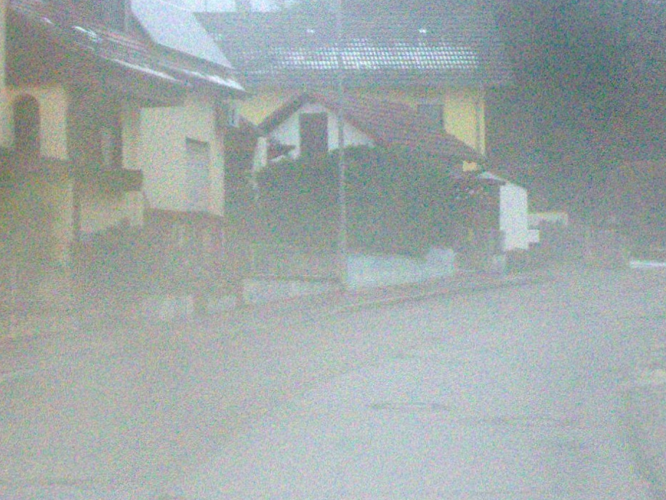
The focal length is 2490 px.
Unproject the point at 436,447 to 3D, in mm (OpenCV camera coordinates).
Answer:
(767, 1455, 18472)

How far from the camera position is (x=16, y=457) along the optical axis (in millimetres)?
17166

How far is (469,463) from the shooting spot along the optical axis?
17541mm

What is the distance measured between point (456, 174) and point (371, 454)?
41.4 m

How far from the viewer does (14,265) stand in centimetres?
3279

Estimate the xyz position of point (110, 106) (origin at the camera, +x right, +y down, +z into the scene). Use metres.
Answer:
(-3.81, -2.43, 42.74)

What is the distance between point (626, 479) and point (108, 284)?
79.7 feet

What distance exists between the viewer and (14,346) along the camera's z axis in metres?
31.4

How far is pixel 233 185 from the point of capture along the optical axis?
51171 millimetres

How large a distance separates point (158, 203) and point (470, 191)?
62.2ft

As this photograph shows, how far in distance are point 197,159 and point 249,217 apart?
3.33 metres

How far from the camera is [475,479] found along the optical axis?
16.2m

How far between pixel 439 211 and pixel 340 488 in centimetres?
4148

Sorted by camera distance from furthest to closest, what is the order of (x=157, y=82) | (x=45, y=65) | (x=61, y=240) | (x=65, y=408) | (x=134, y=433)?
1. (x=157, y=82)
2. (x=45, y=65)
3. (x=61, y=240)
4. (x=65, y=408)
5. (x=134, y=433)

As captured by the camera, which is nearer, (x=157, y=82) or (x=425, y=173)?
(x=157, y=82)

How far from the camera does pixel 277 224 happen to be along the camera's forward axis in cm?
5199

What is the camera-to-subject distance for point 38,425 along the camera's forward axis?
20902 millimetres

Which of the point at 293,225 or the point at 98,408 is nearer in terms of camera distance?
the point at 98,408

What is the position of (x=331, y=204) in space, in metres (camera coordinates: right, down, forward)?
(-0.04, -0.92, 51.44)

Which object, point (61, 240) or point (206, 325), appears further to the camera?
point (206, 325)

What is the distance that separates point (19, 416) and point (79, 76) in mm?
19316

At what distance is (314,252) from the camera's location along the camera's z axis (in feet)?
169

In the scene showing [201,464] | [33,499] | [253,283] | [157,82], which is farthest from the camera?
[253,283]
